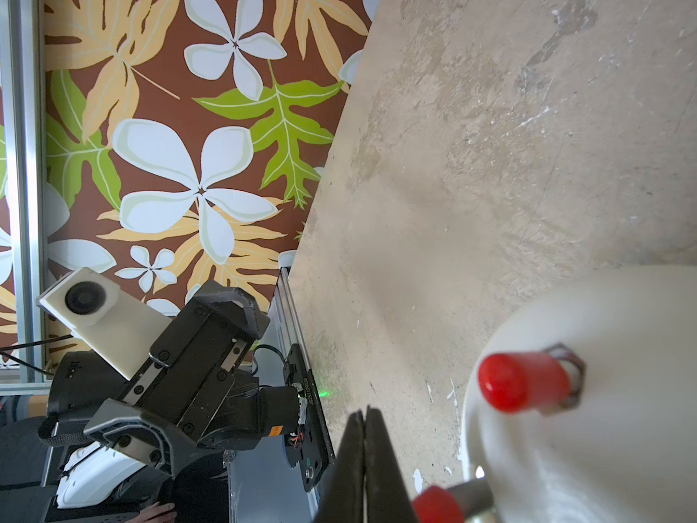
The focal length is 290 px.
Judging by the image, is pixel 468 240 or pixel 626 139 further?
pixel 468 240

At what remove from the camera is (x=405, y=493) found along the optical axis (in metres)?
0.063

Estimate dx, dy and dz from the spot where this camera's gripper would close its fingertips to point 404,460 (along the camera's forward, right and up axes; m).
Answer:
(0.171, 0.046, -0.119)

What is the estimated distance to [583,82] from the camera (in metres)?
0.175

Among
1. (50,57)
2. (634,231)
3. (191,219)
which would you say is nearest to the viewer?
(634,231)

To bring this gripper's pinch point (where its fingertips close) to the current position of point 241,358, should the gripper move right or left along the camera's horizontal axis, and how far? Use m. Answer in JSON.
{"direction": "left", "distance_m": 0.102}

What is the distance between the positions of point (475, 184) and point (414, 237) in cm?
7.9

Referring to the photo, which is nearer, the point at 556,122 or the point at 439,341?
the point at 556,122

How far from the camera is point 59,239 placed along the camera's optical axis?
0.507 meters

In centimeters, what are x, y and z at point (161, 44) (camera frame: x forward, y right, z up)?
(43.1, -26.6, 28.9)

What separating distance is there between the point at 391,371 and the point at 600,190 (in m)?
0.223

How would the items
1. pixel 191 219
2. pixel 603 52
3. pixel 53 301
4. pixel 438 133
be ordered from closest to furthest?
1. pixel 603 52
2. pixel 53 301
3. pixel 438 133
4. pixel 191 219

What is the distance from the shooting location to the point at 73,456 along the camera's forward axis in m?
0.401

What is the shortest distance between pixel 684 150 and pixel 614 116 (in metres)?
0.039

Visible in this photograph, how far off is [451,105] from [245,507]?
82.4cm

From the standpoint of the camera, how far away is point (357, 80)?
471 millimetres

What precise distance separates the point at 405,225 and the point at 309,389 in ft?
0.952

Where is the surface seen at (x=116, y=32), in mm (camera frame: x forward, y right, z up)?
(410, -312, 287)

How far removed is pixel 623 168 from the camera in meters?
0.152

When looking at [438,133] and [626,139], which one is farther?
[438,133]

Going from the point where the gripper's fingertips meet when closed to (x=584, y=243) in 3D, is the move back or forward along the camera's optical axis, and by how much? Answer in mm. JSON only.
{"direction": "forward", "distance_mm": 68}

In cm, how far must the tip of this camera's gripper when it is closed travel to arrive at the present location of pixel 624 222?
16.6

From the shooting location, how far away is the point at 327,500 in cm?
6.2

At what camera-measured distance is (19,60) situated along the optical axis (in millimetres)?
373

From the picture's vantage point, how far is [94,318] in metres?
0.217

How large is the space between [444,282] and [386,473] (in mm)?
201

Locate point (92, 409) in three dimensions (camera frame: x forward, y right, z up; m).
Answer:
(0.267, -0.223, -0.120)
